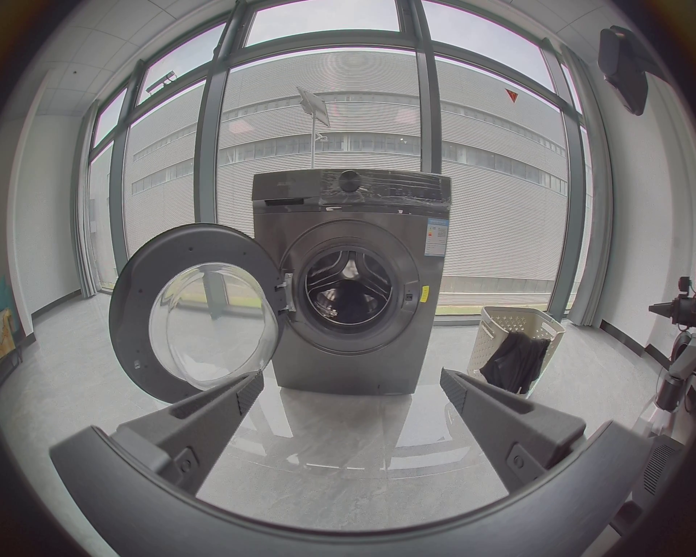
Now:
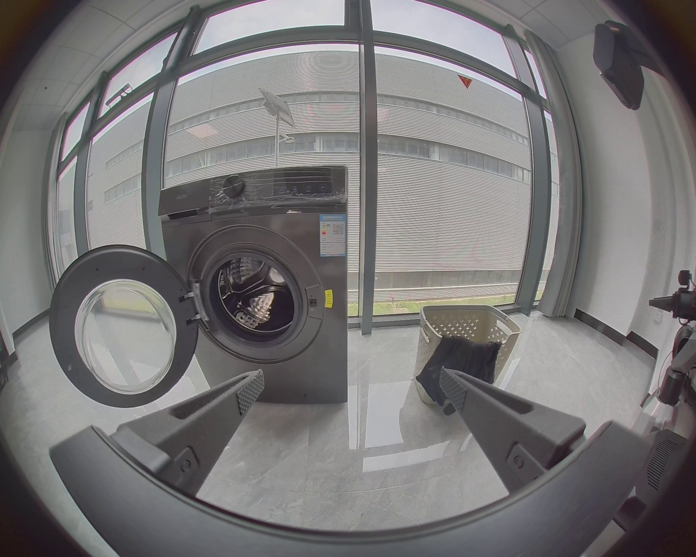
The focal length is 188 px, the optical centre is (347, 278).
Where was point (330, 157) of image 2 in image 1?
[394, 161]
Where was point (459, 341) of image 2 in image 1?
[522, 336]
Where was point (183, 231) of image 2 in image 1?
[282, 219]
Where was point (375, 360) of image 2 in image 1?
[430, 356]
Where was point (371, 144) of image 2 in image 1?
[436, 152]
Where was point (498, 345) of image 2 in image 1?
[548, 342]
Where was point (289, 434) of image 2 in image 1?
[364, 424]
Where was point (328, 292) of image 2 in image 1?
[426, 288]
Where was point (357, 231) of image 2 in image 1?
hidden
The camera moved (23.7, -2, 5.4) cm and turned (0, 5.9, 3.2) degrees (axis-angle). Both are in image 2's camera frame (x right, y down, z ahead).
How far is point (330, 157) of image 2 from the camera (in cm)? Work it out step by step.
Same point in image 1: (394, 161)
Lens distortion: too large to triangulate
Depth by eye ≈ 96.6 cm
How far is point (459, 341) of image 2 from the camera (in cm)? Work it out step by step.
Same point in image 1: (522, 336)
Lens distortion: too large to triangulate
Depth by eye ≈ 52.4 cm
